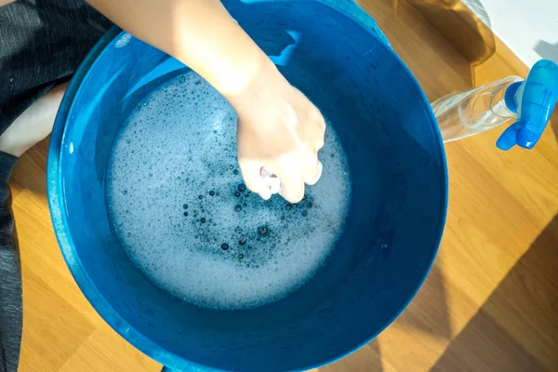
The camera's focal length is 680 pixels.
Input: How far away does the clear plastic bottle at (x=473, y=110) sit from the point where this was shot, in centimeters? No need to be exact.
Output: Around 75 cm
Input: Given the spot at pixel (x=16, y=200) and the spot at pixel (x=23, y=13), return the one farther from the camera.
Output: The spot at pixel (x=16, y=200)
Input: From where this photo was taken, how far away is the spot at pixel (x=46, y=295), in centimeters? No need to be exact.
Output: Around 82 cm
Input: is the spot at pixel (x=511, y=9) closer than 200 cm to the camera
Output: Yes
